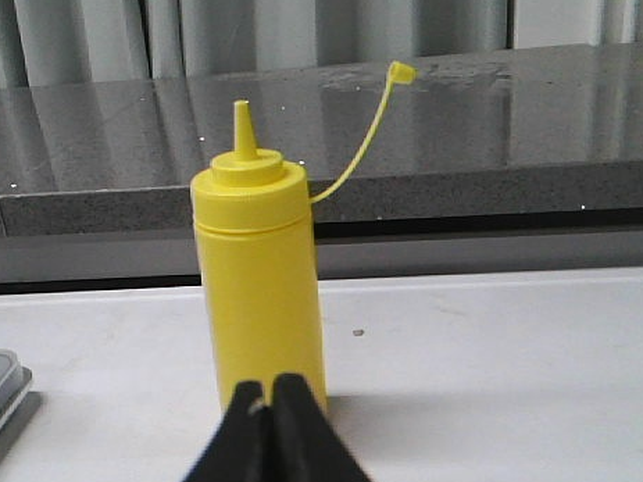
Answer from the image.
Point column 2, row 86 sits 1.171 meters from the camera.
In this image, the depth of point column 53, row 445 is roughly 0.416 meters.
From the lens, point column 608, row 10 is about 1.107 meters away.
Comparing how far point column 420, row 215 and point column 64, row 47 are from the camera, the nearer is point column 420, row 215.
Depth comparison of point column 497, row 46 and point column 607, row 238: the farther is point column 497, row 46.
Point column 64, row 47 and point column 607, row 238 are 0.953 meters apart.
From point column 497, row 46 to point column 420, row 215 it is 0.671 meters.
